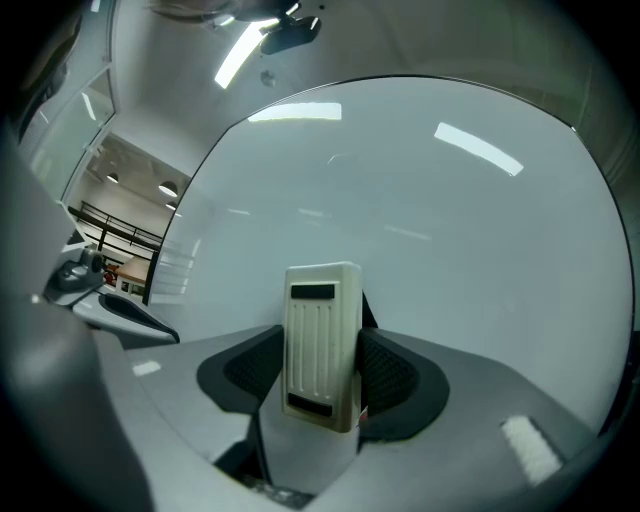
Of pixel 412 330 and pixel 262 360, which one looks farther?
pixel 412 330

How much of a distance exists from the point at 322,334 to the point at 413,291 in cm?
8.1

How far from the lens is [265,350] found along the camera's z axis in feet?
0.247

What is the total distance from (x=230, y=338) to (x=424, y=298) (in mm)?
140

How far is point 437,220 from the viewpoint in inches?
4.76

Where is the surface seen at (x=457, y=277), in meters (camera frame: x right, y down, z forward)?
(0.115, 0.022, 0.101)

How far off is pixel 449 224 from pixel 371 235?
78 mm

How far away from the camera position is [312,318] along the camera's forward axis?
9.5cm

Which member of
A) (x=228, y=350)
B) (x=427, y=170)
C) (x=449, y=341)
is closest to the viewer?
(x=228, y=350)

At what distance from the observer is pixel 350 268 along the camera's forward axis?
0.094 m

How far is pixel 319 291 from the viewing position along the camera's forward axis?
95 millimetres

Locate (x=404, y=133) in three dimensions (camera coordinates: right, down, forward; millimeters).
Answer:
(118, -166, 164)

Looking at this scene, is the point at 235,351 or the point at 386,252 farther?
the point at 386,252

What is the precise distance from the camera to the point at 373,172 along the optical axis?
158 millimetres

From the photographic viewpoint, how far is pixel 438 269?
108mm

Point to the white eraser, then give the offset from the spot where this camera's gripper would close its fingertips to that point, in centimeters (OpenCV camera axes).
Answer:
(322, 329), offset (0.8, -0.3, -1.5)

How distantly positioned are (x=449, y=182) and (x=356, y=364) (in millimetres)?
195

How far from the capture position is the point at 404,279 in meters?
0.116
